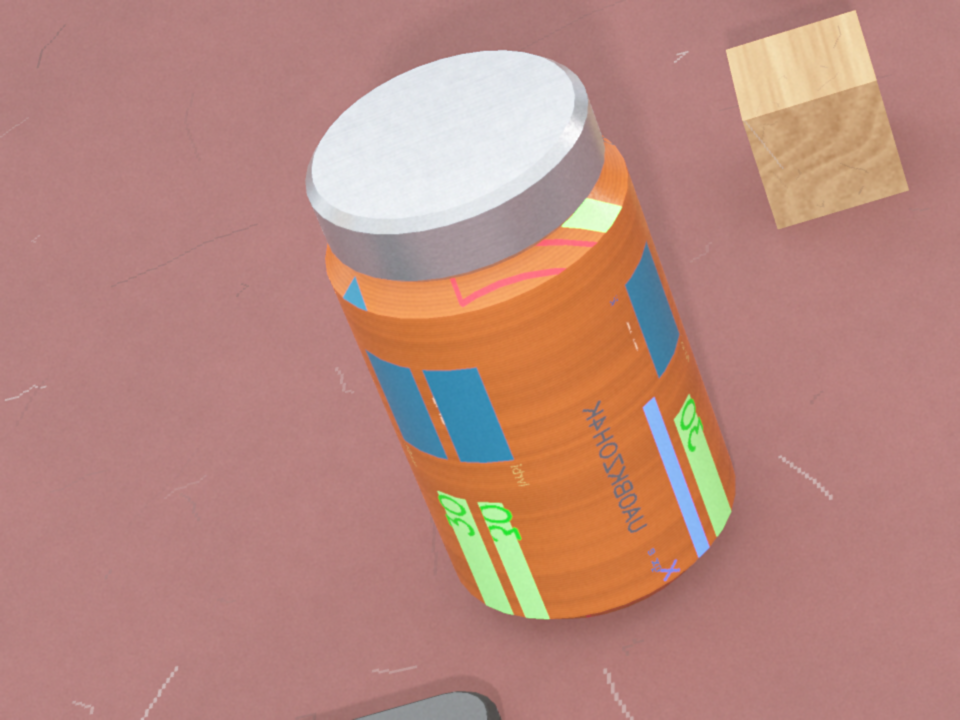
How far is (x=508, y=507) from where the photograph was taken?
2.070 feet

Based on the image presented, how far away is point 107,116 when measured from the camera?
2.857 ft

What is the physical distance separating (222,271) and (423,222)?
8.18 inches

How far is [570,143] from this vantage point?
0.600m

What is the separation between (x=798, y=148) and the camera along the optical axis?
0.724m

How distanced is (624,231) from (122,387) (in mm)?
194

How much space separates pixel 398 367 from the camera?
618 millimetres

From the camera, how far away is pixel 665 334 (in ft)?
2.064

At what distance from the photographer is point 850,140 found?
0.723 meters

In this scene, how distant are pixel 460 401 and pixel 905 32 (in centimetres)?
21.4

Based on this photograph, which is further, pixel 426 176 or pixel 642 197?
pixel 642 197

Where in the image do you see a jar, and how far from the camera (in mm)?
[521,334], 605 mm

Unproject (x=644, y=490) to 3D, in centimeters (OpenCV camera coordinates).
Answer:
(3.2, 2.5, 63.3)

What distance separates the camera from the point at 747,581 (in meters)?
0.648

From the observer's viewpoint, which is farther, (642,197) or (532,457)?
(642,197)

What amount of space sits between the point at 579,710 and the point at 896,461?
85mm

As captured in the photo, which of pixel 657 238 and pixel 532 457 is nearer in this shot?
pixel 532 457

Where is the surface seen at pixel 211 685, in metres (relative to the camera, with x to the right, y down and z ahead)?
(-0.055, 0.067, 0.675)
